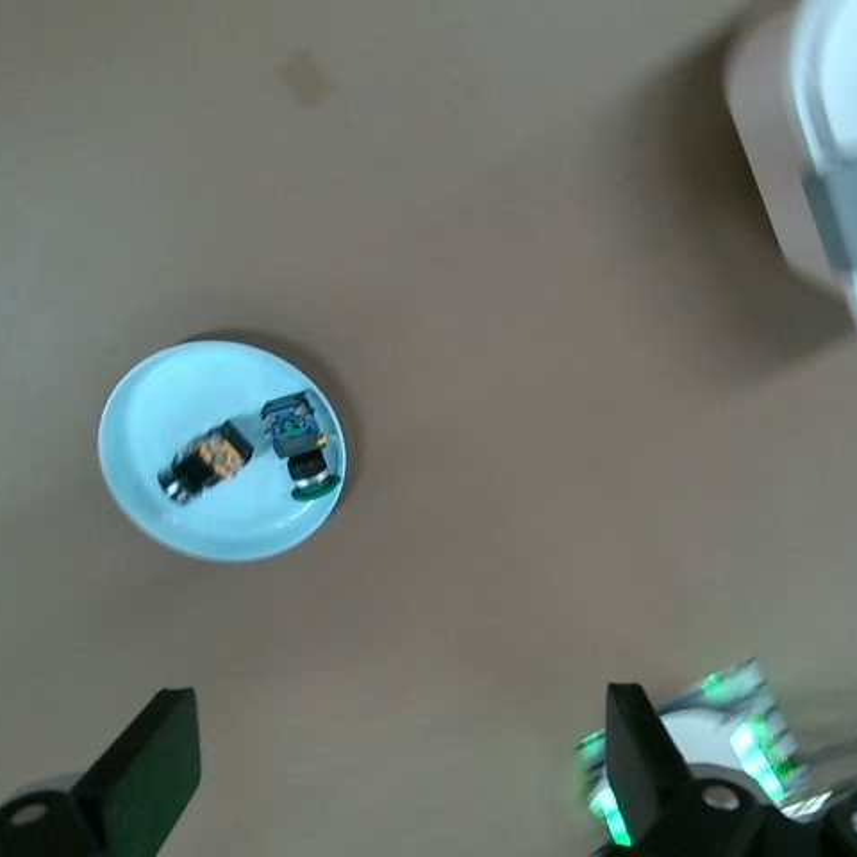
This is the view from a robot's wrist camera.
Give the horizontal offset in the image from the fingertips to the blue plate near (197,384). In cm, please. A rough figure will do. Write numbers in words.
Answer:
Left eighteen centimetres.
How far should I advance the hand so its fingertips are level with the blue plate, in cm? A rough figure will do. Write numbers in words.
Answer:
Thirty-seven centimetres.
Am I supposed to move up or down in my camera frame to point at the blue plate?
Answer:
Up.
